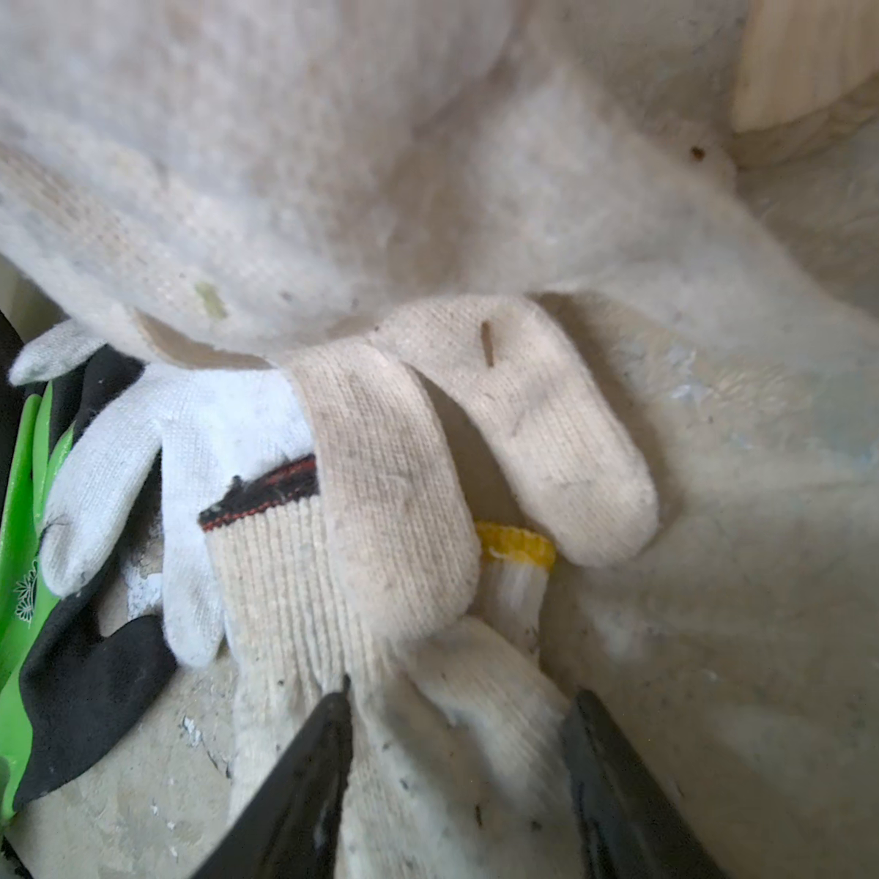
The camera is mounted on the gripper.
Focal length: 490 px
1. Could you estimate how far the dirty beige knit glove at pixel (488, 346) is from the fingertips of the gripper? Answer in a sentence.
Measured from the fingertips, the dirty beige knit glove at pixel (488, 346) is 7.0 cm away.
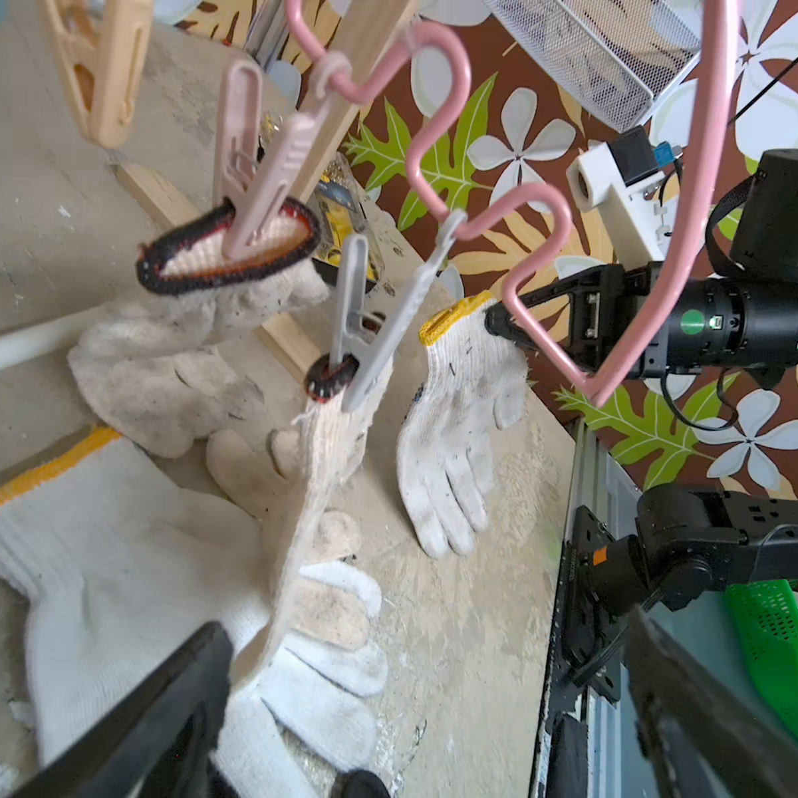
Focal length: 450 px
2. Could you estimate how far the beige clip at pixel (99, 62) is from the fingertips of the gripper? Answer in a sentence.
Measured from the fingertips, the beige clip at pixel (99, 62) is 17.4 cm away.
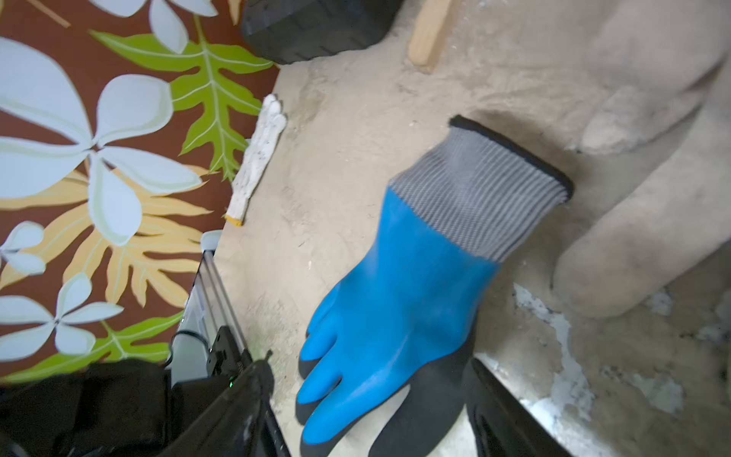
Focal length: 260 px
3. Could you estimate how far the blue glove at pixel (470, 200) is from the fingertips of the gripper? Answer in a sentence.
Measured from the fingertips, the blue glove at pixel (470, 200) is 9.2 cm away.
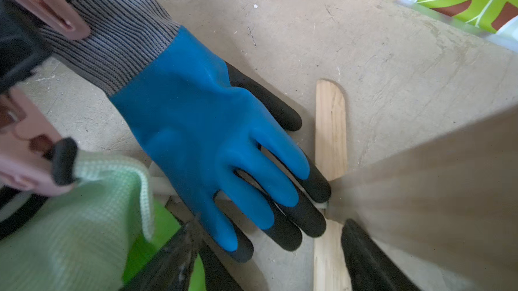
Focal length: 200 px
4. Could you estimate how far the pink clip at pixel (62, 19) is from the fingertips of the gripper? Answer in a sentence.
Measured from the fingertips, the pink clip at pixel (62, 19) is 16.3 cm away.
